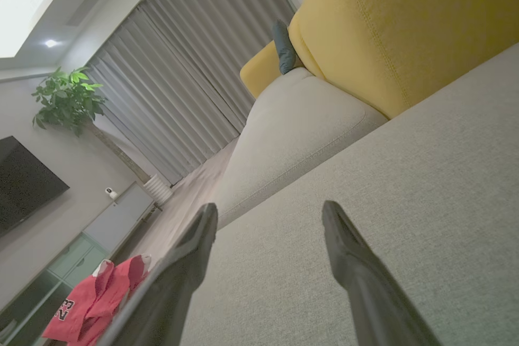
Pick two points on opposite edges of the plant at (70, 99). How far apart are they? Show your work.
Real span ≈ 79.4 cm
Edge pixels: (40, 127), (91, 81)
Span in pixels = √((91 − 40)² + (127 − 81)²) = 69 px
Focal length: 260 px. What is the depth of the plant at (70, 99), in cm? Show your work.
Distance from the camera = focal length × real span / span in pixels = 260 × 79.4 / 69 = 299.2 cm
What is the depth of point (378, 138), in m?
0.395
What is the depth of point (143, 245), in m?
2.566
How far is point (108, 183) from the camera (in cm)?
330.7
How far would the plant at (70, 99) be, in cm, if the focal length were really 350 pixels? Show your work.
Distance from the camera = focal length × real span / span in pixels = 350 × 79.4 / 69 = 402.8 cm
